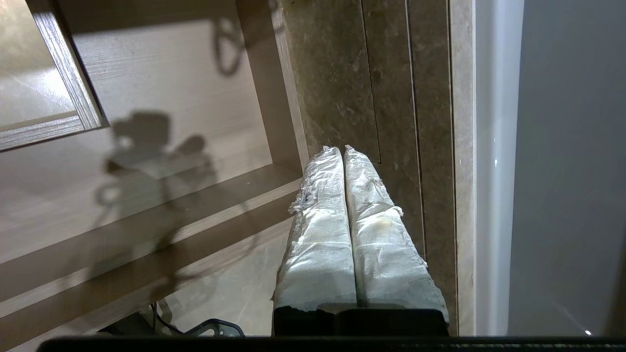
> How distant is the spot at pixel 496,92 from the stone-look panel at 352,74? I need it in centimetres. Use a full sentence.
As the crow flies, the stone-look panel at 352,74 to the spot at pixel 496,92 is 22.0 centimetres.
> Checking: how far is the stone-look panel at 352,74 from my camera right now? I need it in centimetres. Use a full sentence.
Along the camera's viewing axis, the stone-look panel at 352,74 is 52.4 centimetres out.
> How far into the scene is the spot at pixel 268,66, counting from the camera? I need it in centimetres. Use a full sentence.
The distance from the camera to the spot at pixel 268,66 is 50.4 centimetres.
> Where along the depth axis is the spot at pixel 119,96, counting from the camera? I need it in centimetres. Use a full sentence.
The camera is separated from the spot at pixel 119,96 by 45.7 centimetres.
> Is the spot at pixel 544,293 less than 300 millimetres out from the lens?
no
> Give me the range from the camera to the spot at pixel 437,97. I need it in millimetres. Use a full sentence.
Looking through the camera, the spot at pixel 437,97 is about 402 millimetres away.
